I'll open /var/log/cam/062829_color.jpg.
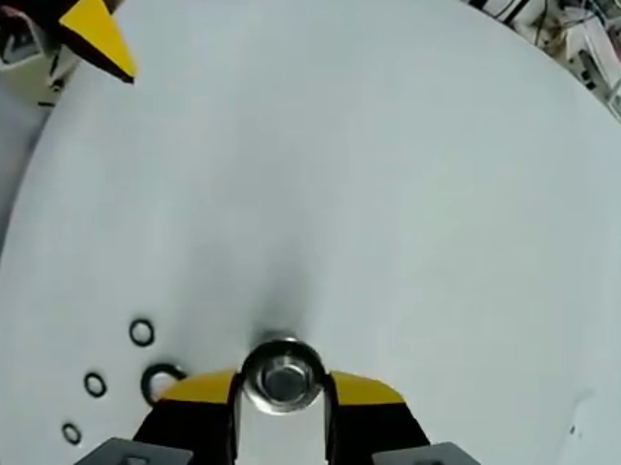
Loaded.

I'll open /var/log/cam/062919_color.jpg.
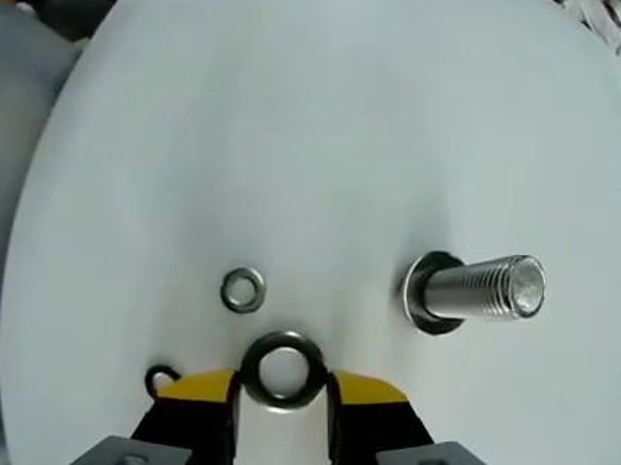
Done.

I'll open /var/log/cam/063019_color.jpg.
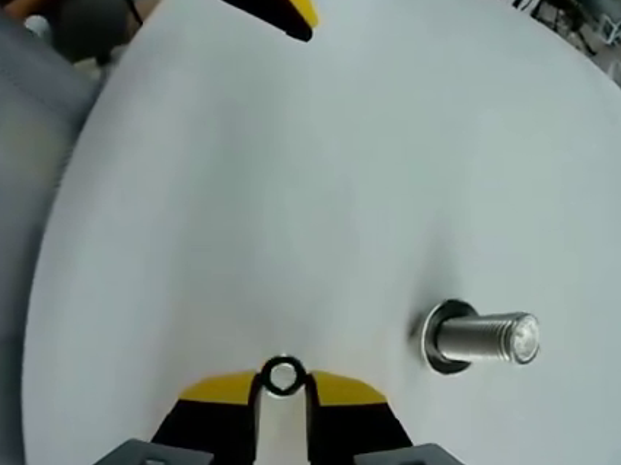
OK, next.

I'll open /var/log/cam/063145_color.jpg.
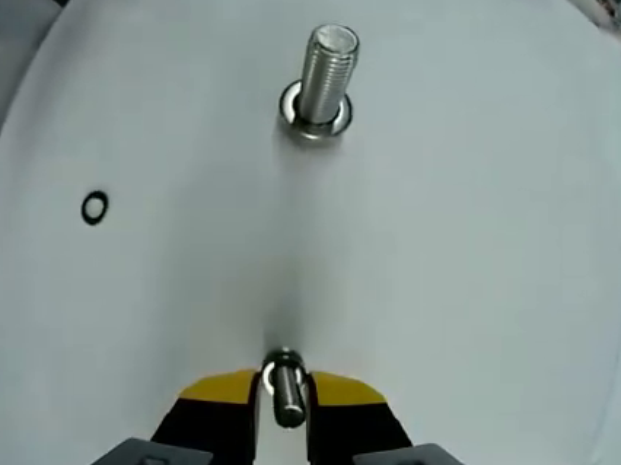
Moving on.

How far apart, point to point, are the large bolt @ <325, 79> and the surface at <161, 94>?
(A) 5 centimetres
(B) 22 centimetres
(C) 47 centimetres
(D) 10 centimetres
D
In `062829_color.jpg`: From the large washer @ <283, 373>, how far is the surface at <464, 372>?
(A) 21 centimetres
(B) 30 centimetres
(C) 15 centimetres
C
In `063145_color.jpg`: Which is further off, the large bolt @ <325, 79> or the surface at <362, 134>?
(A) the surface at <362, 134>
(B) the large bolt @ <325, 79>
A
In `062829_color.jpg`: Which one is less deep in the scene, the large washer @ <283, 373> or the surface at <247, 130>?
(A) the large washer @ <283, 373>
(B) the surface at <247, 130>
A
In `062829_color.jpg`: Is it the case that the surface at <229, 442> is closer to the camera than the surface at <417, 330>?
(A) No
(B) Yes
B
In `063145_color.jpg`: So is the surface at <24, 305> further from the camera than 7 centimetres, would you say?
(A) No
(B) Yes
B
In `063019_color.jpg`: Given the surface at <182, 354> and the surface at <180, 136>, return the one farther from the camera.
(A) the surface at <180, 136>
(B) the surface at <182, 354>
A
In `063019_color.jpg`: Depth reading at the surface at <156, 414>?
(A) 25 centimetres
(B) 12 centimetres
B
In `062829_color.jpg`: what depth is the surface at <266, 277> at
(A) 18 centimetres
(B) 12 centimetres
A
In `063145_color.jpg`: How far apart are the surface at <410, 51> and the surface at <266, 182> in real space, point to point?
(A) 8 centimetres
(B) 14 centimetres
B
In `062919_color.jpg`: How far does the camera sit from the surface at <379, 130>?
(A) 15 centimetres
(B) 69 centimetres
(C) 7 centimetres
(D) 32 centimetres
A
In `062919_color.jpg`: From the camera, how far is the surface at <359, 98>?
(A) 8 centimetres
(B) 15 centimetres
B
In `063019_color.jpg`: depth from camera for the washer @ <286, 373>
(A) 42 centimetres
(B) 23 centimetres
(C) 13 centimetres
C
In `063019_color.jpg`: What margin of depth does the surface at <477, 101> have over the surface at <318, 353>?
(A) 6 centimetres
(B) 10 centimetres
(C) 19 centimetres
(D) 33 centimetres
A
